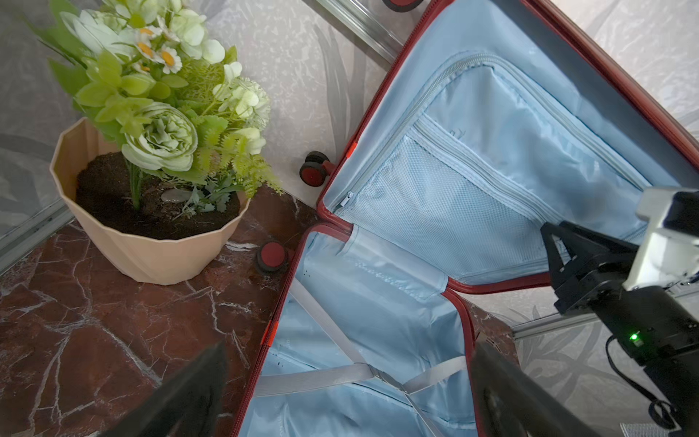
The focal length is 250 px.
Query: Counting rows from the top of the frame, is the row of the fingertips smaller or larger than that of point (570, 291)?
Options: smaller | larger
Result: larger
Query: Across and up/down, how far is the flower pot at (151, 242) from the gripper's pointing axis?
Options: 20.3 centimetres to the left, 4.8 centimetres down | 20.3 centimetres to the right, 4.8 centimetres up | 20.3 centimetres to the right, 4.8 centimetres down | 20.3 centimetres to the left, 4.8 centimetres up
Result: 20.3 centimetres to the left, 4.8 centimetres down
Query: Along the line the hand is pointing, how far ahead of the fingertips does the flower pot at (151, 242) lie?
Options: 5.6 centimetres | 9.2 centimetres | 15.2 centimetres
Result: 15.2 centimetres
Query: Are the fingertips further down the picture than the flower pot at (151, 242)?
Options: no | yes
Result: yes
